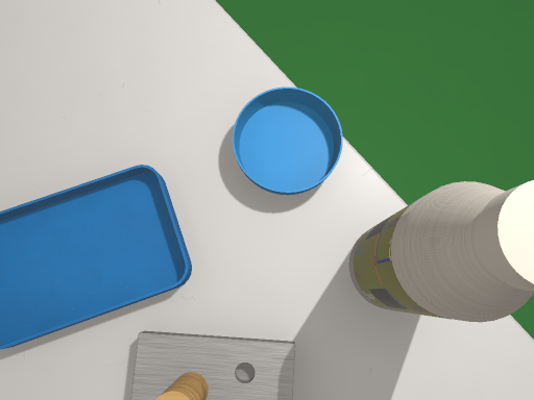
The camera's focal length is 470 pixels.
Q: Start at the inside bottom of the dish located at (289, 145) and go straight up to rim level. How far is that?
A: 0.016m
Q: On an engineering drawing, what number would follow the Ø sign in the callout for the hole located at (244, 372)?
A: 0.011m
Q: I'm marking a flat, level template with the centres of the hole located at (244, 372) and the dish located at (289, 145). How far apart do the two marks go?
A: 0.136m
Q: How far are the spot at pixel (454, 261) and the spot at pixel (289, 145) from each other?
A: 0.162m
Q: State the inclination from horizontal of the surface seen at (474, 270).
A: 69 degrees
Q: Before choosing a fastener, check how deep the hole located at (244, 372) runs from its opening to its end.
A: 0.008m
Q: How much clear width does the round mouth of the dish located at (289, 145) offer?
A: 0.064m
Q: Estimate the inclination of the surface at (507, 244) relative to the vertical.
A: 89 degrees
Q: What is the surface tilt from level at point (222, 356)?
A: 0 degrees
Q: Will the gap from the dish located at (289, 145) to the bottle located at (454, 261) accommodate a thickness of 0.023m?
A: yes
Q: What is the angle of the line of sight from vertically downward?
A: 11 degrees
